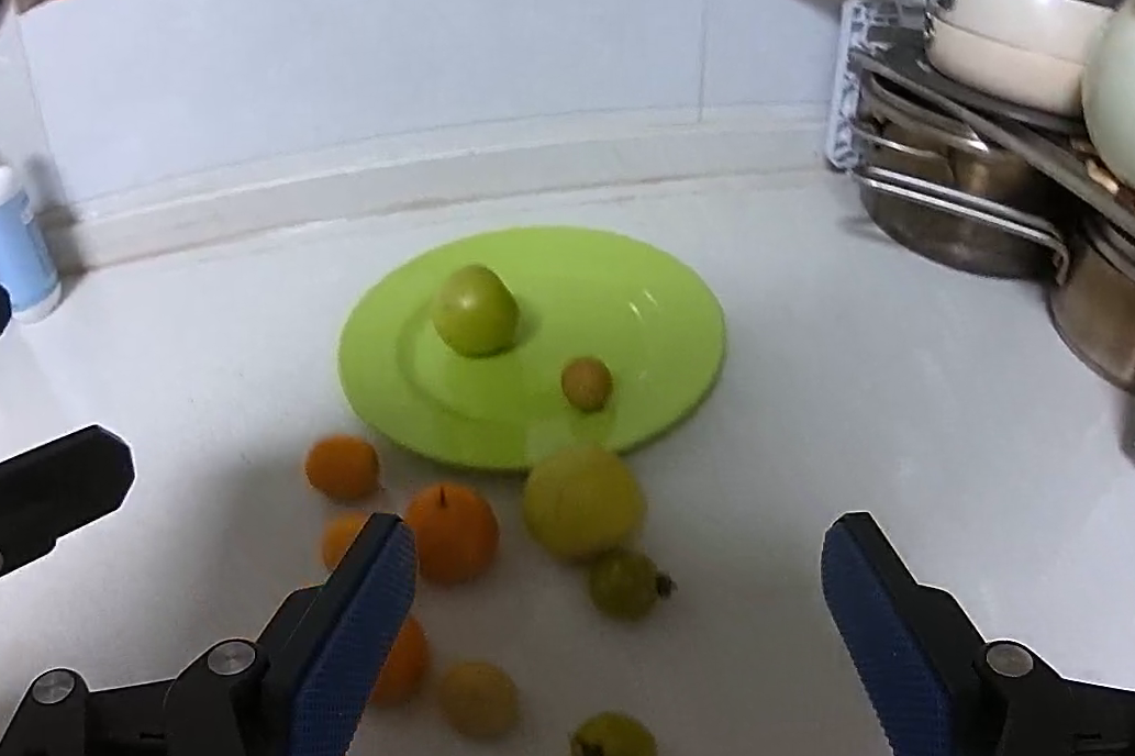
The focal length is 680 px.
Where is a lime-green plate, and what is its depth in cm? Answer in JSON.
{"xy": [666, 393], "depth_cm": 34.2}
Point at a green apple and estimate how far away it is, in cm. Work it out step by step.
Location: (476, 311)
Edge pixels: (448, 277), (502, 352)
Apparent size = sqrt((502 - 448)^2 + (352 - 277)^2) = 92 px
Physical size ≈ 5.1 cm
Depth = focal length * physical size / apparent size = 680 * 5.1 / 92 = 37.7 cm
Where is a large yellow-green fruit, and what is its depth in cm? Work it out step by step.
Location: (583, 500)
Edge pixels: (527, 526), (635, 480)
Apparent size = sqrt((635 - 527)^2 + (526 - 480)^2) = 117 px
Physical size ≈ 4.7 cm
Depth = focal length * physical size / apparent size = 680 * 4.7 / 117 = 27.3 cm
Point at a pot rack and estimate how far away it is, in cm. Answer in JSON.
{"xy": [1043, 133], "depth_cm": 36.6}
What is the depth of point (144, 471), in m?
0.30
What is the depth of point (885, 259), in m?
0.48
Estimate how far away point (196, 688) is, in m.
0.06
